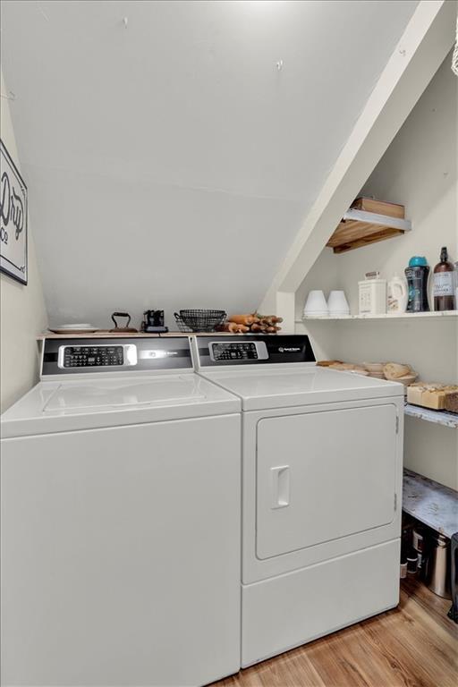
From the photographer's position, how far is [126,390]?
146 cm

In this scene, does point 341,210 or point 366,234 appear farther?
point 366,234

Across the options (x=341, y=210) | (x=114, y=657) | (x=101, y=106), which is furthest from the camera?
(x=341, y=210)

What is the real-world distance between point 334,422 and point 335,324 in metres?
1.66

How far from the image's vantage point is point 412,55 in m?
1.44

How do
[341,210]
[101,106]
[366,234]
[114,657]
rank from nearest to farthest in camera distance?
1. [114,657]
2. [101,106]
3. [341,210]
4. [366,234]

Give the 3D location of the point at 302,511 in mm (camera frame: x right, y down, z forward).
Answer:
(293, 666, 1368)

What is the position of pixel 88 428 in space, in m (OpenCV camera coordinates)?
(-0.44, 0.26, 1.08)

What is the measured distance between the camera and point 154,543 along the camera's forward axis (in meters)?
1.16

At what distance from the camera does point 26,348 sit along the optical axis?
158 cm

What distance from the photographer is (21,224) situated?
4.91 feet

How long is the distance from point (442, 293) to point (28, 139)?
208 cm

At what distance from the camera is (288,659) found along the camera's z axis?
140 centimetres

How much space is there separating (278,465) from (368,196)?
2.19 m

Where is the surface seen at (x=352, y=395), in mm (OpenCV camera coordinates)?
(524, 221, 1457)

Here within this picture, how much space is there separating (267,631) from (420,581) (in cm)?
99

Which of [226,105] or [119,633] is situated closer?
[119,633]

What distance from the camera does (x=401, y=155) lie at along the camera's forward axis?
7.52 feet

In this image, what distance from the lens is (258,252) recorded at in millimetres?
2260

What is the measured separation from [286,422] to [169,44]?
1.50 metres

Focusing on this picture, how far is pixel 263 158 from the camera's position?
68.9 inches

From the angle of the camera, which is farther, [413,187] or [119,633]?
[413,187]

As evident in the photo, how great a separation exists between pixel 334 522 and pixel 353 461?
27cm
